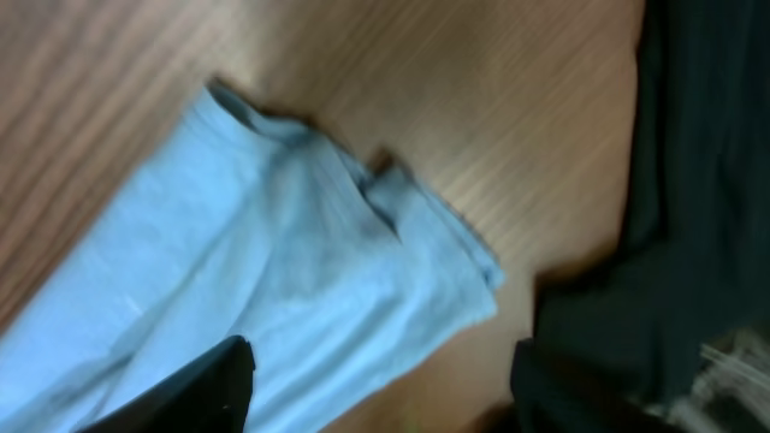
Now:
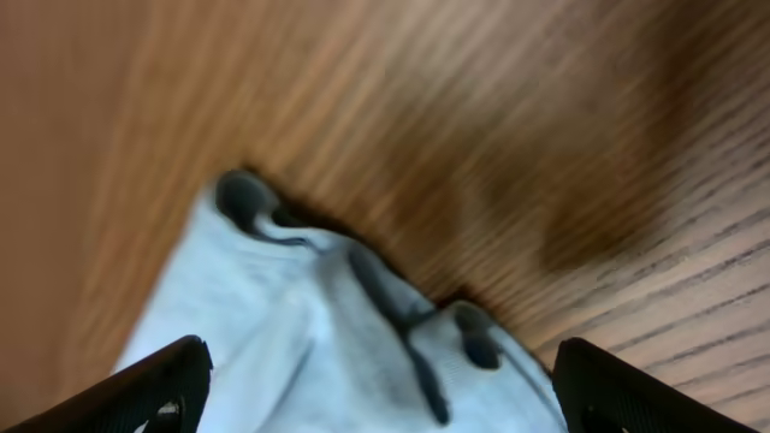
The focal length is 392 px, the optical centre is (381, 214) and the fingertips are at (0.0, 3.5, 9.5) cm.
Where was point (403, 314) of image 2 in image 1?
[353, 183]
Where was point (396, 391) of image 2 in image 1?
[367, 230]
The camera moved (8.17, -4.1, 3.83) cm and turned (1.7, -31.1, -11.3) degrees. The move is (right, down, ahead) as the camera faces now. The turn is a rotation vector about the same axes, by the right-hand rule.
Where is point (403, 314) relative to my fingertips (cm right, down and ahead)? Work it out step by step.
Same point in image 1: (353, 183)
Lens distortion: small
Corrected for the turn = (353, 183) rotated by (-1.7, 31.1, 11.3) degrees = (586, 210)
Parallax in x = 586 - 403 = 183 px
Pixels from centre = 586 - 381 = 205 px
Depth = (focal length * move right - pixels from centre * move ahead) / parallax = (392 * 8.17 - 205 * 3.83) / 183 = (3202.64 - 785.15) / 183 = 2417.49 / 183 = 13.2 cm
Right of the camera = (x - centre x) * depth / focal length = (403 - 381) * 13.2 / 392 = 0.7 cm
Down from the camera = (y - centre y) * depth / focal length = (314 - 214) * 13.2 / 392 = 3.4 cm
Offset = (right, down, depth) - fingertips = (0.7, 3.4, 13.2) - (0.0, 3.5, 9.5) = (0.7, -0.1, 3.7) cm
If I closed now, would that point be between the fingertips? no
